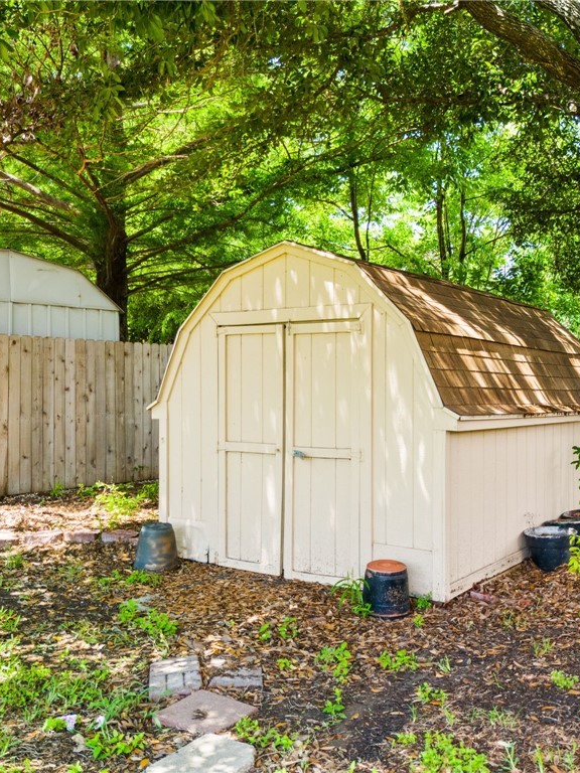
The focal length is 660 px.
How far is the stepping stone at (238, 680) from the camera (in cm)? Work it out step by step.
Endpoints: (210, 680), (262, 678)
Actual span ≈ 29.9 cm
Span in the image = √((262 − 210)² + (680 − 678)²) = 52 px
Depth = focal length × actual span ÷ span in the image = 660 × 29.9 ÷ 52 = 379.5 cm
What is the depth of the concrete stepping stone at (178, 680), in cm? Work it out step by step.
Endpoints: (148, 685), (201, 675)
Actual span ≈ 30.4 cm
Span in the image = √((201 − 148)² + (685 − 675)²) = 54 px
Depth = focal length × actual span ÷ span in the image = 660 × 30.4 ÷ 54 = 371.6 cm
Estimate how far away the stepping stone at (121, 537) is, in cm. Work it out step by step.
Endpoints: (100, 536), (137, 536)
Actual span ≈ 37.2 cm
Span in the image = 137 − 100 = 37 px
Depth = focal length × actual span ÷ span in the image = 660 × 37.2 ÷ 37 = 663.6 cm
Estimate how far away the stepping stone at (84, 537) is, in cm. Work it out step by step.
Endpoints: (63, 535), (99, 535)
Actual span ≈ 35.6 cm
Span in the image = 99 − 63 = 36 px
Depth = focal length × actual span ÷ span in the image = 660 × 35.6 ÷ 36 = 652.7 cm
